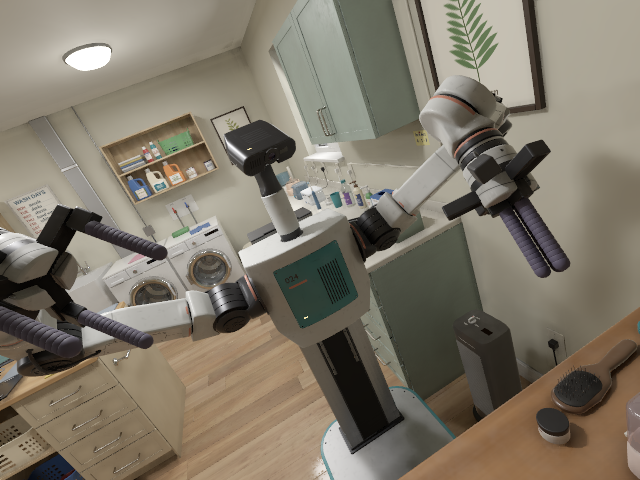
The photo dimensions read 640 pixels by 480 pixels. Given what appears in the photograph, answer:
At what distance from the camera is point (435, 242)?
59.15 inches

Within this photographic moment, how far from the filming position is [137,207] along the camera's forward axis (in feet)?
12.215

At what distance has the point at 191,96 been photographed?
363.9 cm

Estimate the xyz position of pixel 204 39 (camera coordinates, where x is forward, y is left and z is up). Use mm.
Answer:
(2985, 1052, 1826)

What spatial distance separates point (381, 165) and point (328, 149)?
1067 millimetres

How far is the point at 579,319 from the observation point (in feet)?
3.862

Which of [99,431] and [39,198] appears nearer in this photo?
[99,431]

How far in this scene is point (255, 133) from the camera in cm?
78.7

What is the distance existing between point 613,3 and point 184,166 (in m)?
3.787

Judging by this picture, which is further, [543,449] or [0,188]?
[0,188]

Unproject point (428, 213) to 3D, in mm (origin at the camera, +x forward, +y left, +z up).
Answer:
(1681, -556, 136)

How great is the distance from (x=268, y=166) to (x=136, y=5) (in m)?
1.890

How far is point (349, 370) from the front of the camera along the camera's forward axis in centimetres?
124.2

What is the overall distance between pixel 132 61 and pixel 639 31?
327.1cm

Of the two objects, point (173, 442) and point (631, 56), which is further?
point (173, 442)

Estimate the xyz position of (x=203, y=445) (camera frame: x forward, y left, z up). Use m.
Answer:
(2.009, 0.714, -1.259)

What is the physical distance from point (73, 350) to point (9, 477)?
259.2cm

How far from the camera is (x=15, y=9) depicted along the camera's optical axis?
5.023ft

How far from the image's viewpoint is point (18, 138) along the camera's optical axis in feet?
10.616

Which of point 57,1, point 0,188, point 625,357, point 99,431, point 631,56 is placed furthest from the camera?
point 0,188

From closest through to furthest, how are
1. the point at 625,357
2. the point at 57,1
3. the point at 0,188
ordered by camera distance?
the point at 625,357
the point at 57,1
the point at 0,188

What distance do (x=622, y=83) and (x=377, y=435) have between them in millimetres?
1400

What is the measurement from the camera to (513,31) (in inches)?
35.95
